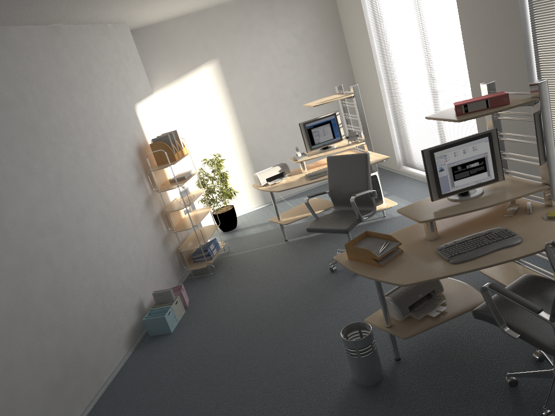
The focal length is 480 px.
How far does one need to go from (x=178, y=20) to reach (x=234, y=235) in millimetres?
3077

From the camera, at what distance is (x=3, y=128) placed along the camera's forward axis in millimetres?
3625

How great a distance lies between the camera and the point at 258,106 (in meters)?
7.21

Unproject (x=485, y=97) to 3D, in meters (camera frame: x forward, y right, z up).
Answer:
(3.13, 1.36, 0.72)

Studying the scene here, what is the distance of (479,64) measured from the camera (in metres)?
4.67

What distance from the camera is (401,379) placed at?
3148 mm

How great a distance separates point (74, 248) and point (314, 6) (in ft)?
16.4

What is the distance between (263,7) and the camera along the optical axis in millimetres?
6896

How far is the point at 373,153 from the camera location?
5.77 m

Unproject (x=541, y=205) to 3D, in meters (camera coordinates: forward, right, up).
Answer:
(3.26, 1.79, 0.02)

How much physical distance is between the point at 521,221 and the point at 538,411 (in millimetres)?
1151

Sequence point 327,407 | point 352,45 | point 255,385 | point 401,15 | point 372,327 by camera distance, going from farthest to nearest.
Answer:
point 352,45, point 401,15, point 372,327, point 255,385, point 327,407

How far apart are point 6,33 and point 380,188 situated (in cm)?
402

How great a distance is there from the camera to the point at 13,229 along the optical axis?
11.6ft

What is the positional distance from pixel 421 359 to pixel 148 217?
3293mm

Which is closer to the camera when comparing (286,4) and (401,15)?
(401,15)

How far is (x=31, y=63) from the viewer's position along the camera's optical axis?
4054 millimetres

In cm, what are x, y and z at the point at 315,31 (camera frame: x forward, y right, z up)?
(717, 57, 263)

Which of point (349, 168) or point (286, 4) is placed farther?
point (286, 4)

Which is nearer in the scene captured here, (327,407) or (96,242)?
(327,407)

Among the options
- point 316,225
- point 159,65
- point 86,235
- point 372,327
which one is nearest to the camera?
point 372,327

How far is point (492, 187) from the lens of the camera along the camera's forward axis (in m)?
3.37

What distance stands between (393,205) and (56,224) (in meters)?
3.62
